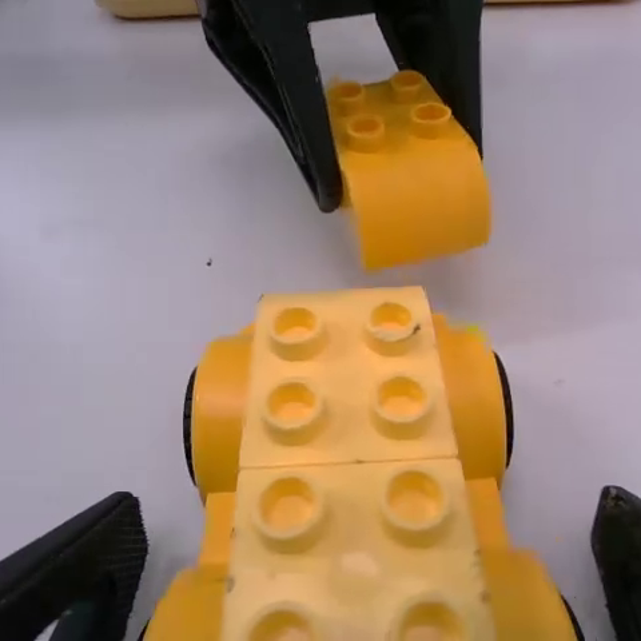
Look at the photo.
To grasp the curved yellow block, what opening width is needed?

approx. 1.3 in

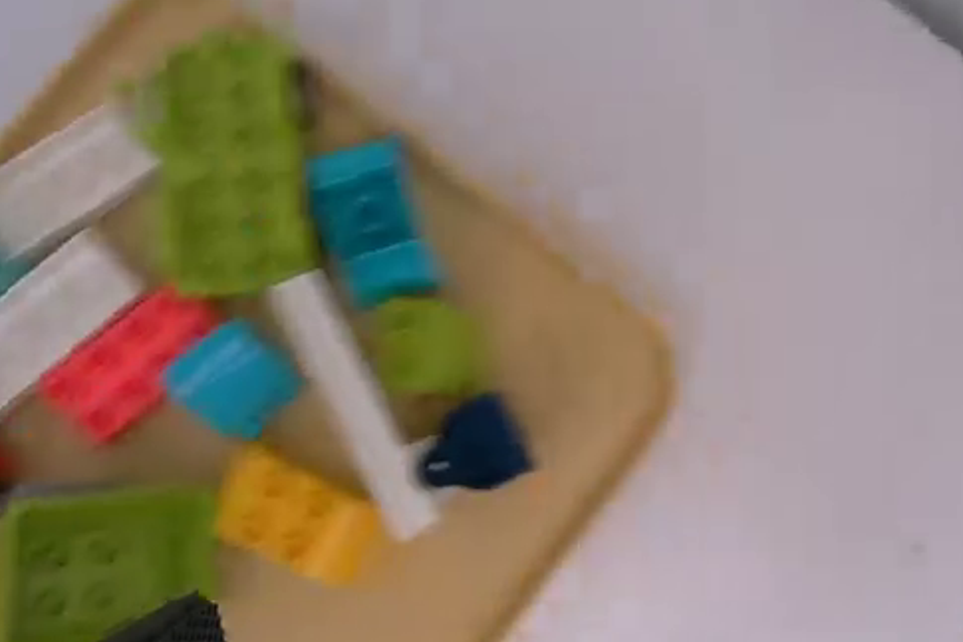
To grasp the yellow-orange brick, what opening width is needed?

approx. 1.4 in

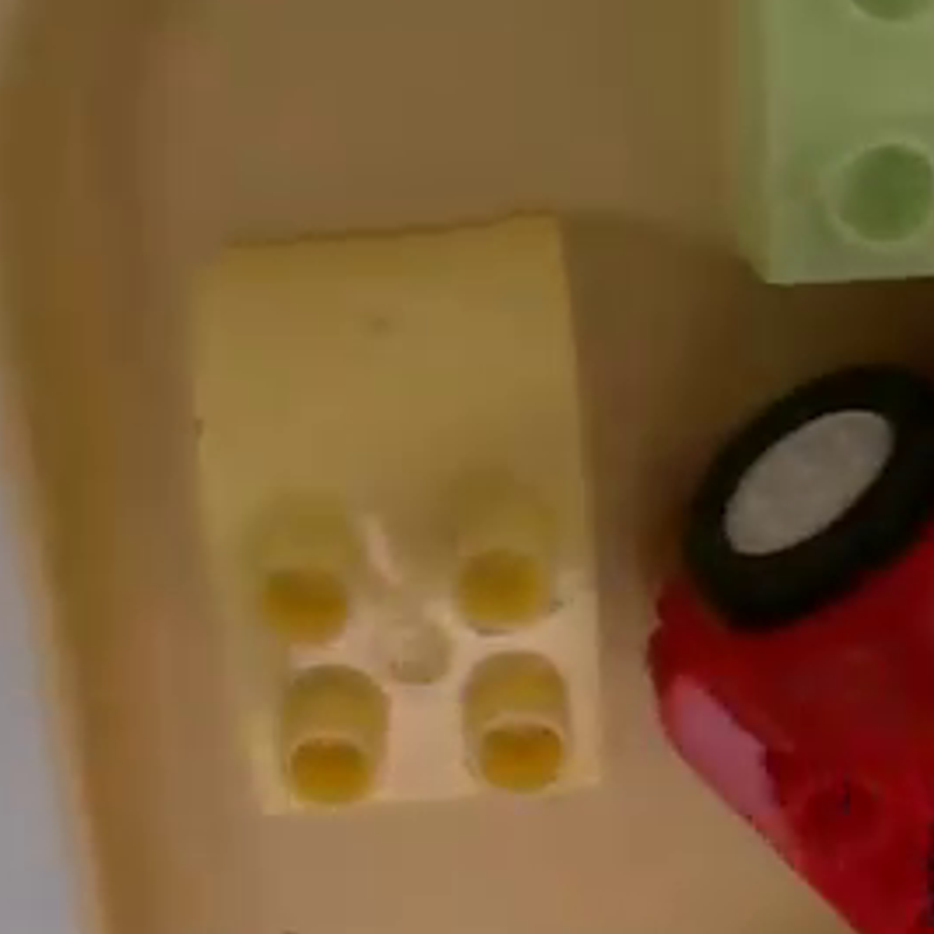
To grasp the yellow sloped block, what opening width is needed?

approx. 1.3 in

